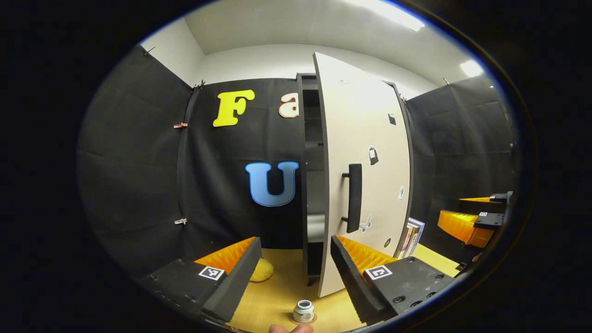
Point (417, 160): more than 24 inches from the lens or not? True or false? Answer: true
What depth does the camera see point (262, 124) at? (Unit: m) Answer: 0.887 metres
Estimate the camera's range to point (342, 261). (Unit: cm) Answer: 9.9 centimetres
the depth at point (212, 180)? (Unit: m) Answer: 0.835 metres
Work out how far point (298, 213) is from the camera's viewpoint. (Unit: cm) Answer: 86.6 centimetres
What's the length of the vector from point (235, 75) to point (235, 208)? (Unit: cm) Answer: 113.2 centimetres
